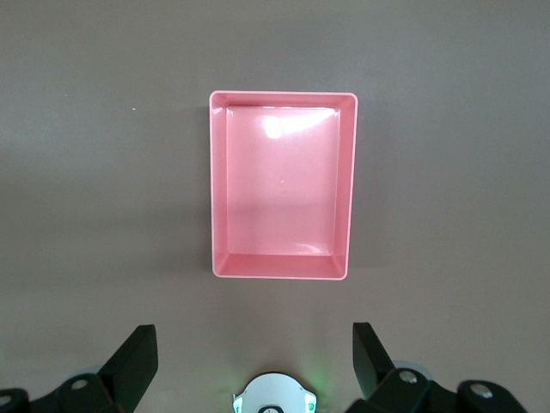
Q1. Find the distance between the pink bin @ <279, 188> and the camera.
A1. 66.4 centimeters.

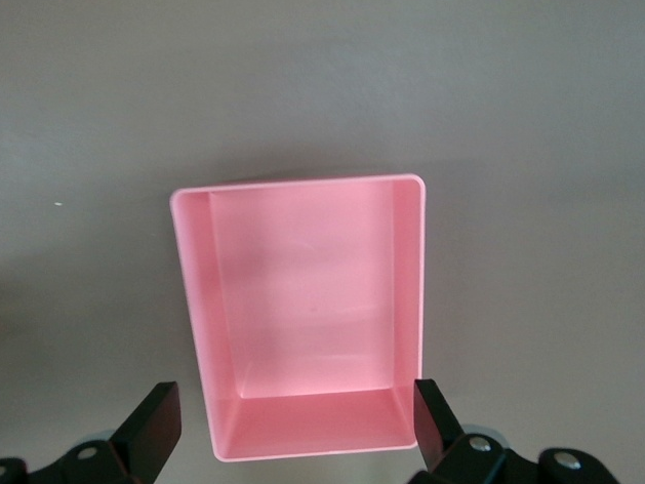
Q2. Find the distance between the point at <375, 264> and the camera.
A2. 50.0 centimeters.

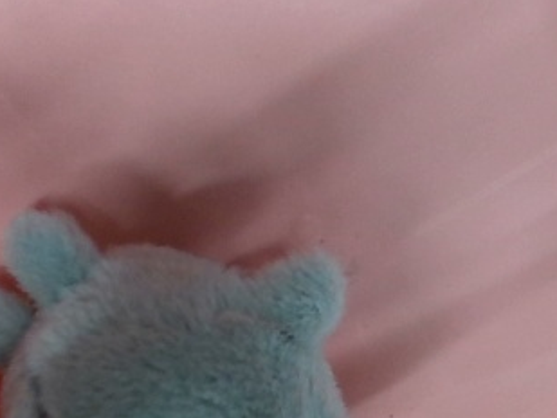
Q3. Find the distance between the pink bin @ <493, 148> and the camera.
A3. 19.9 centimeters.

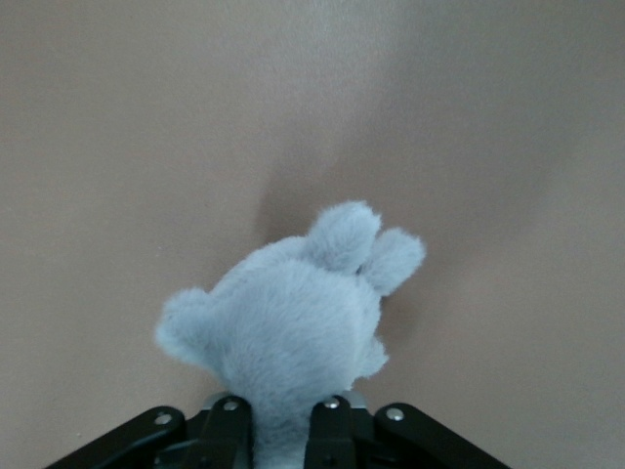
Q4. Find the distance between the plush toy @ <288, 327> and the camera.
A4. 12.1 centimeters.

